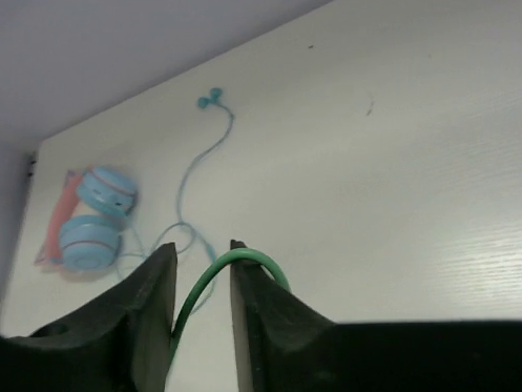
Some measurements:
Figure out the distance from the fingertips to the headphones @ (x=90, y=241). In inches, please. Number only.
17.0

